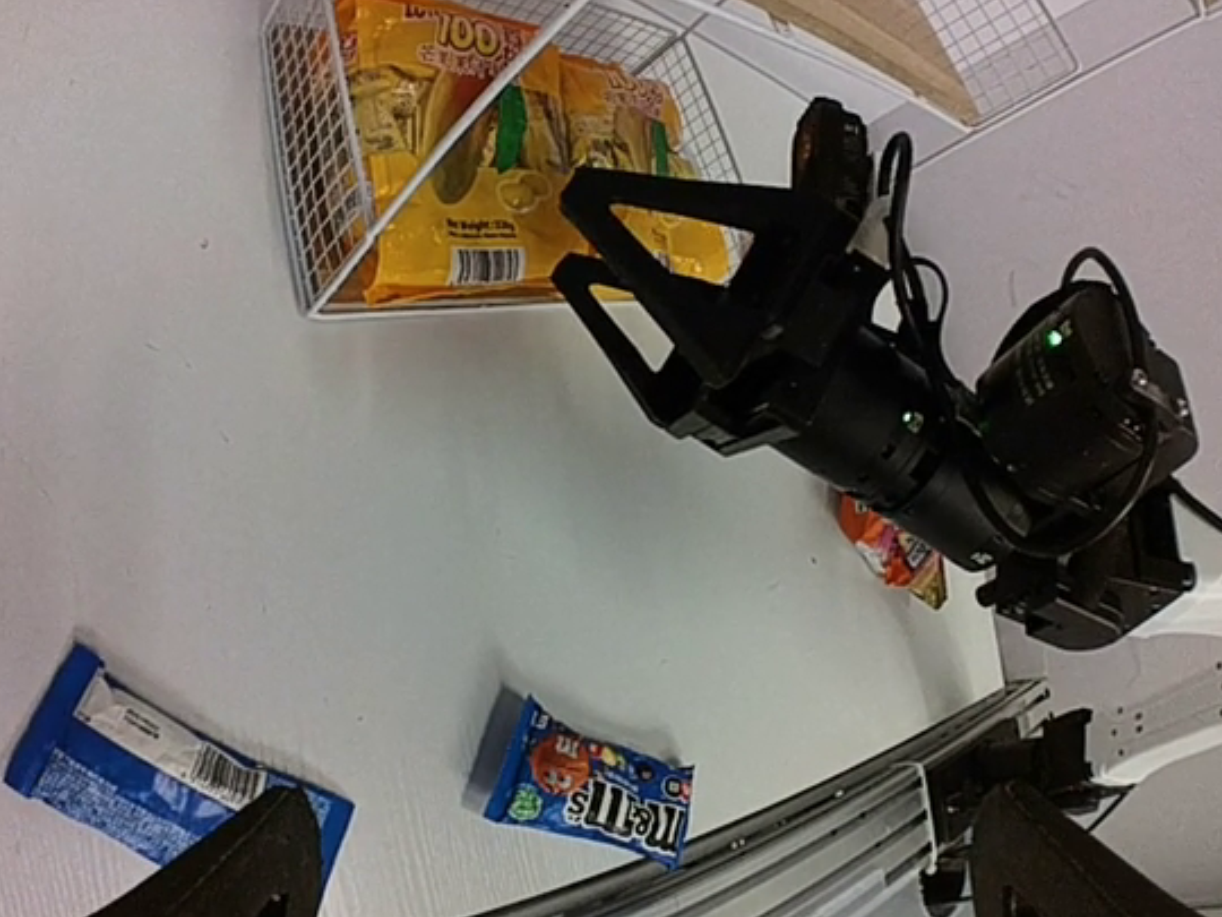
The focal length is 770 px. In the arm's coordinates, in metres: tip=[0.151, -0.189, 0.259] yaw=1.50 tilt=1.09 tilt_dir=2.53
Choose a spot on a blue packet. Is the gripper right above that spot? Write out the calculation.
Blue packet: pixel (98, 752)
Where the gripper would land: (213, 760)
Gap right in the picture ≈ -0.047 m
Gap up in the picture ≈ -0.004 m
Picture right, in the arm's axes = (cos(yaw), sin(yaw)) = (cos(1.50), sin(1.50)) = (0.071, 0.997)
Picture up, in the arm's axes = (-sin(yaw), cos(yaw)) = (-0.997, 0.071)
Move = gap right × picture right + gap up × picture up = -0.047 × (0.071, 0.997) + (-0.004) × (-0.997, 0.071) = (0.001, -0.047) m
Goal = tip + move = (0.151, -0.189) + (0.001, -0.047) = (0.152, -0.236) m
Distance to move = √(0.001² + (-0.047)²) = 0.047 m
Lined up (within 0.02 m)? 0.047 ≥ 0.02, so no
